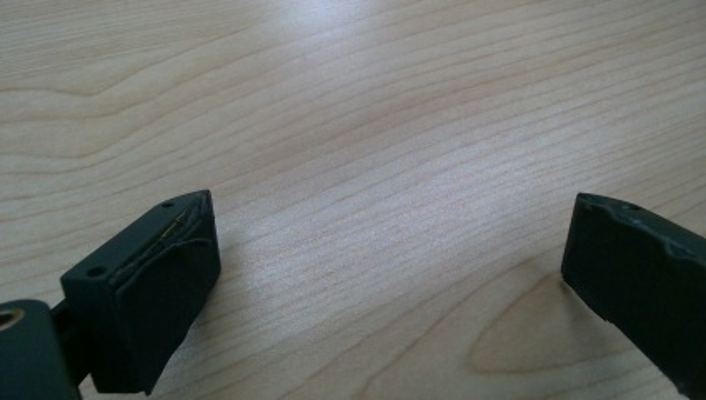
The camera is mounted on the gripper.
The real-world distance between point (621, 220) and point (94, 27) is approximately 18 centimetres.
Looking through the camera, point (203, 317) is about 9 centimetres away.
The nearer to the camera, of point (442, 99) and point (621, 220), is point (621, 220).
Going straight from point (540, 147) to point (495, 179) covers 2 centimetres.
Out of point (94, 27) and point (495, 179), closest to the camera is point (495, 179).
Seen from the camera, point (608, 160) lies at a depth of 11 centimetres.
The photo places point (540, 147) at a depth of 12 centimetres.
